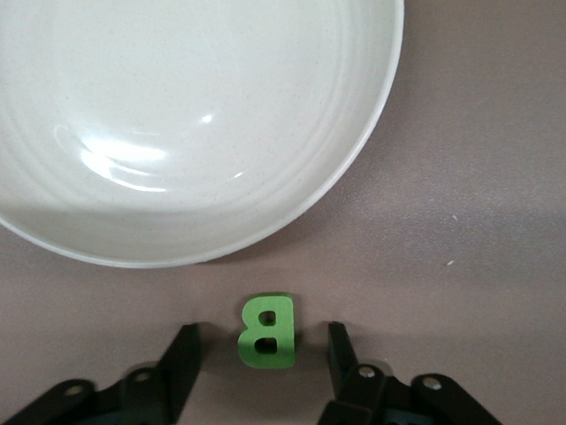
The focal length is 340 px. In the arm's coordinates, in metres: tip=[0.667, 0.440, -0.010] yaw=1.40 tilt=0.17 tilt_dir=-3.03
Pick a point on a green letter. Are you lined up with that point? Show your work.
Green letter: pixel (266, 343)
Where the gripper would land: (262, 338)
Error right in the image: about 0.003 m
Error up in the image: about 0.001 m
Image right, in the arm's axes = (cos(yaw), sin(yaw)) = (cos(1.40), sin(1.40)) = (0.170, 0.985)
Image up, in the arm's axes = (-sin(yaw), cos(yaw)) = (-0.985, 0.170)
Move = error right * image right + error up * image up = 0.003 * (0.170, 0.985) + 0.001 * (-0.985, 0.170) = (0.000, 0.003) m
Target = tip + move = (0.667, 0.440) + (0.000, 0.003) = (0.667, 0.443) m
Length of the move = sqrt(0.000^2 + 0.003^2) = 0.003 m
Lined up (within 0.02 m)? 0.003 < 0.02, so yes
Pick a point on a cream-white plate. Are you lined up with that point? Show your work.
Cream-white plate: pixel (173, 128)
Where the gripper would land: (262, 338)
Error right in the image: about -0.037 m
Error up in the image: about 0.099 m
Image right, in the arm's axes = (cos(yaw), sin(yaw)) = (cos(1.40), sin(1.40)) = (0.170, 0.985)
Image up, in the arm's axes = (-sin(yaw), cos(yaw)) = (-0.985, 0.170)
Move = error right * image right + error up * image up = -0.037 * (0.170, 0.985) + 0.099 * (-0.985, 0.170) = (-0.104, -0.020) m
Target = tip + move = (0.667, 0.440) + (-0.104, -0.020) = (0.563, 0.420) m
Length of the move = sqrt((-0.104)^2 + (-0.020)^2) = 0.106 m
Lined up (within 0.02 m)? 0.106 >= 0.02, so no
